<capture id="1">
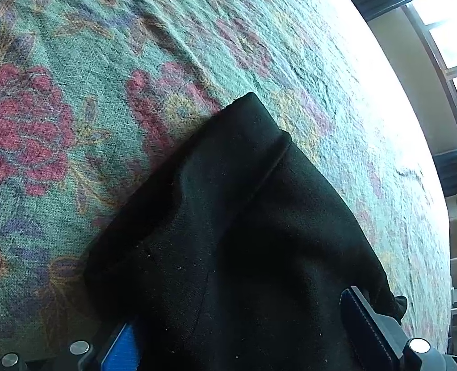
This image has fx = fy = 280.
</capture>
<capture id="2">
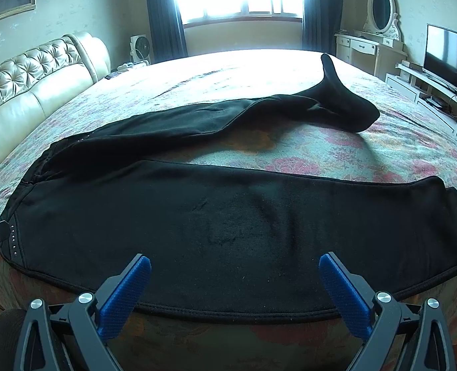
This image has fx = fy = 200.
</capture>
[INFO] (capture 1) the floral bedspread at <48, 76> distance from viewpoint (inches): 4
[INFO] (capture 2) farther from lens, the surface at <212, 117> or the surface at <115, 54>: surface at <115, 54>
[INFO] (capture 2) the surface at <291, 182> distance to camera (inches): 9
